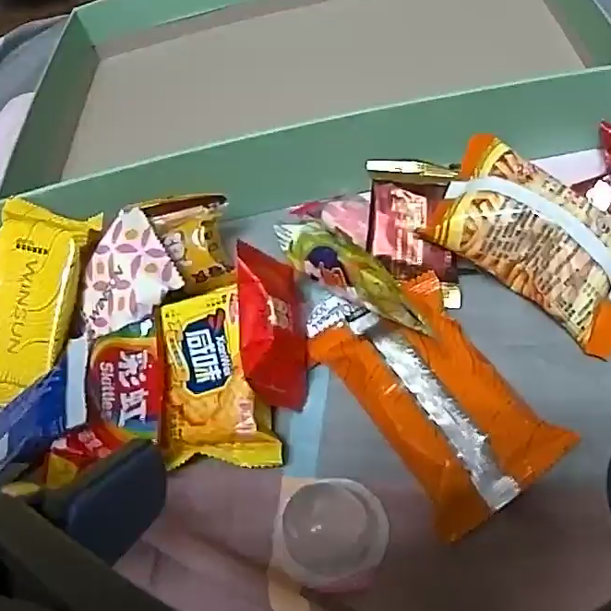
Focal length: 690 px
Estimate how far the green box at 257,77 lies from the yellow WINSUN packet at 32,281 in the physical scene.
23.4 centimetres.
closer to camera: the green box or the red packet at 268,298?
The red packet.
How long is the red packet at 268,298 in reality?
7.0 centimetres.
